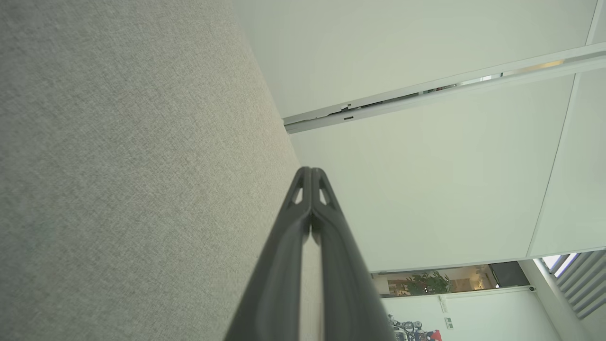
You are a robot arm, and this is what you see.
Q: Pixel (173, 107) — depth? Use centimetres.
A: 19.4 centimetres.
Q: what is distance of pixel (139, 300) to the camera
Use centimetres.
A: 15.1 centimetres.
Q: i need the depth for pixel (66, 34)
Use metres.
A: 0.127 metres.
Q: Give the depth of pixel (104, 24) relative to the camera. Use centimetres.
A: 14.9 centimetres.
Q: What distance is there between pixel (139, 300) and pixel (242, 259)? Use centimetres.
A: 11.1 centimetres.
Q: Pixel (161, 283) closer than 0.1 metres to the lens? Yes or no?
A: No.
